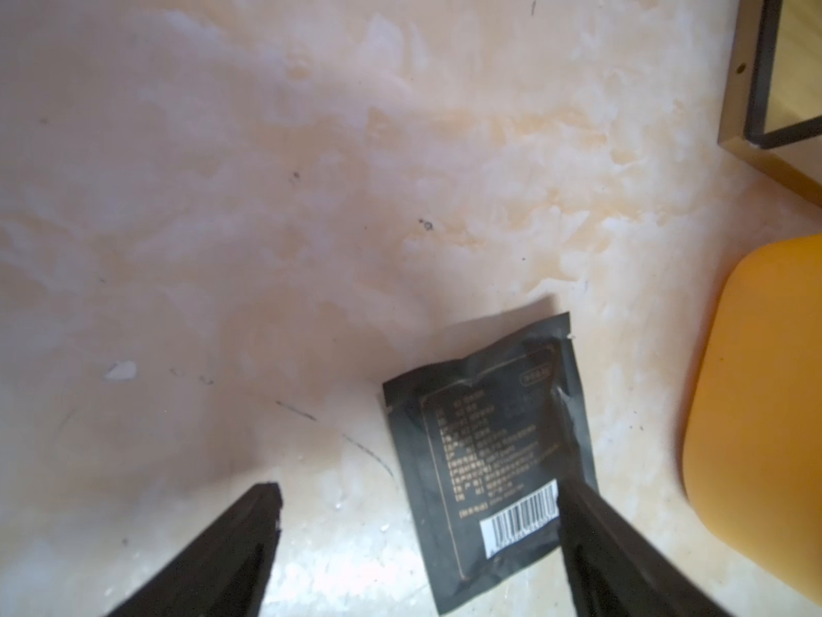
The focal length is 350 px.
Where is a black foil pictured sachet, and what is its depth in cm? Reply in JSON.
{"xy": [485, 414], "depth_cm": 12.7}
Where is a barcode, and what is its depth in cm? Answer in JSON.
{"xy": [533, 510], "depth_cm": 13.6}
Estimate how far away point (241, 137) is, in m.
0.103
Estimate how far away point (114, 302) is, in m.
0.094
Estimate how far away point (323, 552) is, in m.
0.114
